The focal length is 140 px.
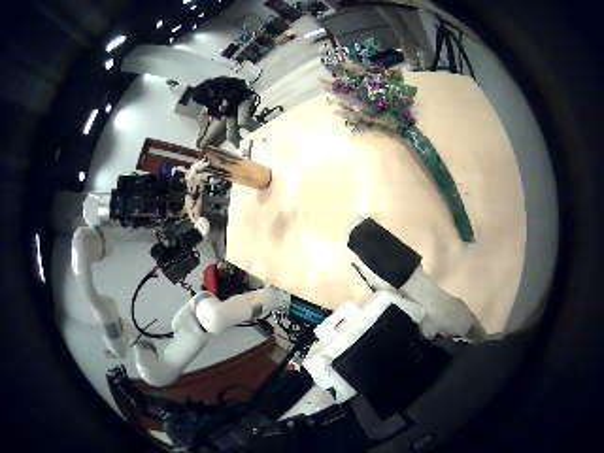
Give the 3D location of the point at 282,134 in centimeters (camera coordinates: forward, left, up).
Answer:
(59.7, 7.0, 40.9)

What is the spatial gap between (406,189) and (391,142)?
14.5 cm

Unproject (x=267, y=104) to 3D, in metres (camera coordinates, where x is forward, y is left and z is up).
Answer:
(2.136, 0.561, 2.201)

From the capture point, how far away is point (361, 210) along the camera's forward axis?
0.376m

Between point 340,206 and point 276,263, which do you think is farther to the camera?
point 276,263

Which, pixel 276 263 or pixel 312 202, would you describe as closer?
pixel 312 202

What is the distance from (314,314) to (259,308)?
21.6cm

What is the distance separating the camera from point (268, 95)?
215.6 cm

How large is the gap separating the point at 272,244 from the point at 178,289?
2194 millimetres

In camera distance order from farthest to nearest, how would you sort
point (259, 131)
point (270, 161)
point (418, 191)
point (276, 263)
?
1. point (259, 131)
2. point (270, 161)
3. point (276, 263)
4. point (418, 191)

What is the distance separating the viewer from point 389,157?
32.8cm

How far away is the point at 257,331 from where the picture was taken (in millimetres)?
1674

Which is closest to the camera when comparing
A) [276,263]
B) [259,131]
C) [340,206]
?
[340,206]

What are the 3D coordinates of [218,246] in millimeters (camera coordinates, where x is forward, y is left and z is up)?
(2526, 1536, -457)

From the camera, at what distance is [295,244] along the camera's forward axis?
0.509 meters

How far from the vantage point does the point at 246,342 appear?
1.428 meters

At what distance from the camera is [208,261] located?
7.568 ft

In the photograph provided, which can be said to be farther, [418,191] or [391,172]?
[391,172]

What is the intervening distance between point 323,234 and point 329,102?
0.516m

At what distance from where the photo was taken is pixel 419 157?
0.785 feet

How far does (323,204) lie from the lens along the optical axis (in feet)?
1.474

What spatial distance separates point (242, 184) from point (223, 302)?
0.455 m

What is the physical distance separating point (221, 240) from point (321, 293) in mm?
2494
